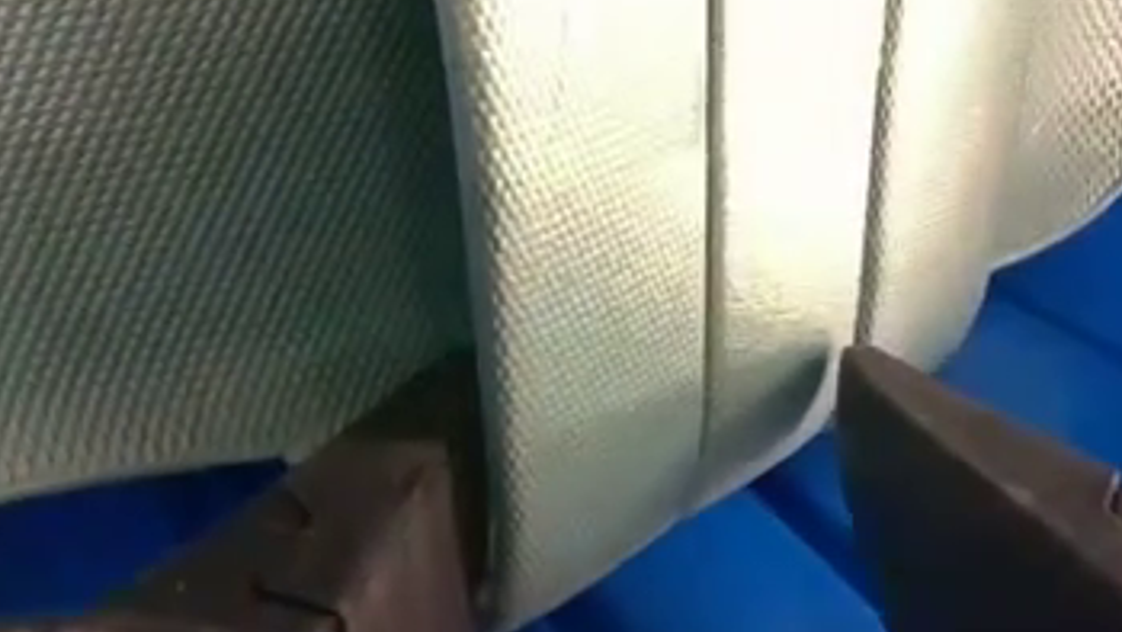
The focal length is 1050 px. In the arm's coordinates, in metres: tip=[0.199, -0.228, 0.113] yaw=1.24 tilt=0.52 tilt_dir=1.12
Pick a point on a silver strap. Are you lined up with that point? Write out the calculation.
Silver strap: pixel (629, 62)
Going straight down, the gripper lands at: (691, 386)
Error right in the picture ≈ -0.009 m
Error up in the picture ≈ 0.036 m
Picture right, in the arm's axes = (cos(yaw), sin(yaw)) = (cos(1.24), sin(1.24)) = (0.325, 0.946)
Picture up, in the arm's axes = (-sin(yaw), cos(yaw)) = (-0.946, 0.325)
Move = error right · picture right + error up · picture up = -0.009 · (0.325, 0.946) + 0.036 · (-0.946, 0.325) = (-0.037, 0.003) m
New position = tip + move = (0.199, -0.228) + (-0.037, 0.003) = (0.162, -0.225) m
Length of the move = √((-0.037)² + 0.003²) = 0.037 m
Lined up (within 0.02 m)? 0.037 ≥ 0.02, so no
